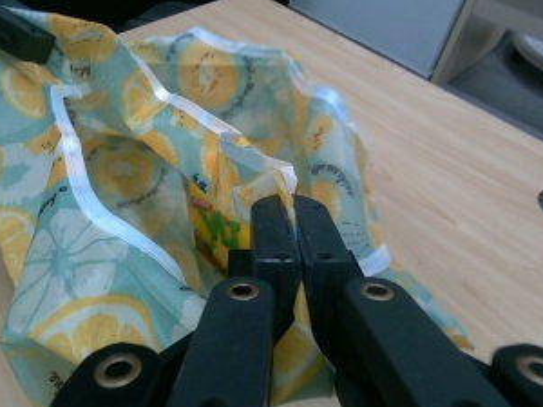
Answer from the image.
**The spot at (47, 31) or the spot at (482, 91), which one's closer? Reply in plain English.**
Going with the spot at (47, 31).

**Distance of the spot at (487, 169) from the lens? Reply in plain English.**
The spot at (487, 169) sits about 42.6 cm away.

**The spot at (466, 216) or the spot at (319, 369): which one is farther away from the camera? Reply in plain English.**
The spot at (466, 216) is more distant.

